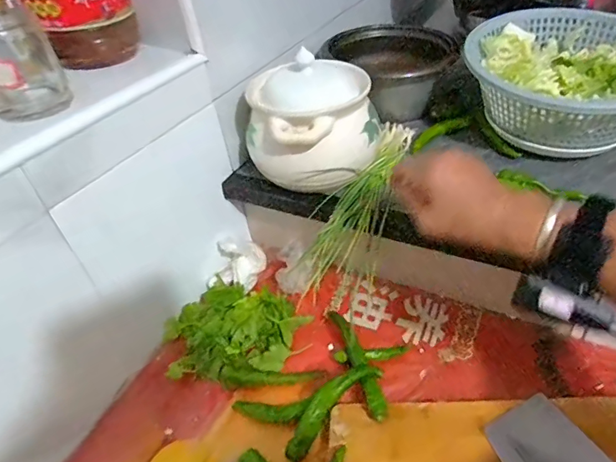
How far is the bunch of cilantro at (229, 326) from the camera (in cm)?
53.9
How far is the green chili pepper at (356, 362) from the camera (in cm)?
50.3
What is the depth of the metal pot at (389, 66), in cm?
72.0
